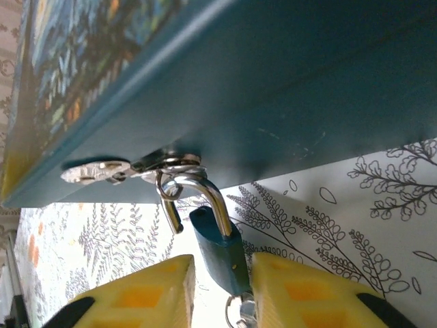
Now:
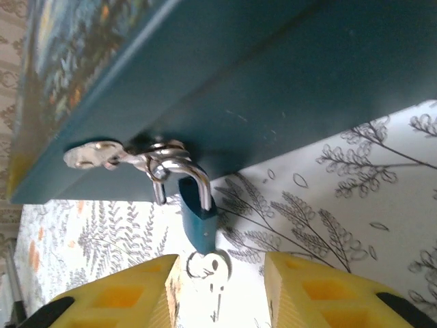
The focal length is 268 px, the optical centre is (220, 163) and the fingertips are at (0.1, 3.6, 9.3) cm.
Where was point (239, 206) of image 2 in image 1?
[255, 218]
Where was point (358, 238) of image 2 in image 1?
[397, 267]
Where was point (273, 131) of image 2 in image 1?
[306, 149]
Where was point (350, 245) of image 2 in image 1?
[388, 274]
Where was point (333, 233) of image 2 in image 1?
[367, 258]
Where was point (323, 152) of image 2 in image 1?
[357, 165]
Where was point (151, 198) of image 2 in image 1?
[156, 201]
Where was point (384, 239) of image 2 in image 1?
[431, 271]
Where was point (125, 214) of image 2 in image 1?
[128, 216]
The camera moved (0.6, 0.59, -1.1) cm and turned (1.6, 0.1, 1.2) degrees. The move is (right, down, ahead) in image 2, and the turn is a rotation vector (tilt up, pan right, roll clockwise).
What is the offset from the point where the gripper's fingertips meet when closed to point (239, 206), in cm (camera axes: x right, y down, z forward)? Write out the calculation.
Match in image 1: (255, 218)
Lens distortion: small
Without the rotation = (255, 218) rotated by (-1.6, -0.1, -1.2) degrees = (256, 225)
Shift in y = 225 - 206 = 19 px
Pixels from centre = 225 - 163 = 62 px
Depth = (focal length * move down - pixels from centre * move ahead) / shift = (268 * 0.59 - 62 * (-1.1)) / 19 = (158.12 - (-68.2)) / 19 = 226.32 / 19 = 11.9 cm
Right of the camera = (x - centre x) * depth / focal length = (239 - 220) * 11.9 / 268 = 0.8 cm
Down from the camera = (y - centre y) * depth / focal length = (206 - 163) * 11.9 / 268 = 1.9 cm
From the fingertips = (right, down, depth) - fingertips = (0.8, 1.9, 11.9) - (0.1, 3.6, 9.3) = (0.7, -1.7, 2.6) cm
If I closed now, would that point be between the fingertips? no
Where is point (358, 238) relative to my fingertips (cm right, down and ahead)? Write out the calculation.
Match in image 1: (397, 267)
Lens distortion: small
Without the rotation = (397, 267) rotated by (-1.6, -0.1, -1.2) degrees = (401, 272)
Shift in x = 401 - 358 = 43 px
Pixels from centre = 401 - 220 = 181 px
Depth = (focal length * move right - pixels from centre * move ahead) / shift = (268 * 0.6 - 181 * (-1.1)) / 43 = (160.8 - (-199.1)) / 43 = 359.9 / 43 = 8.4 cm
Right of the camera = (x - centre x) * depth / focal length = (358 - 220) * 8.4 / 268 = 4.3 cm
Down from the camera = (y - centre y) * depth / focal length = (238 - 163) * 8.4 / 268 = 2.4 cm
From the fingertips = (right, down, depth) - fingertips = (4.3, 2.4, 8.4) - (0.1, 3.6, 9.3) = (4.2, -1.2, -0.9) cm
If I closed now, would that point be between the fingertips? maybe
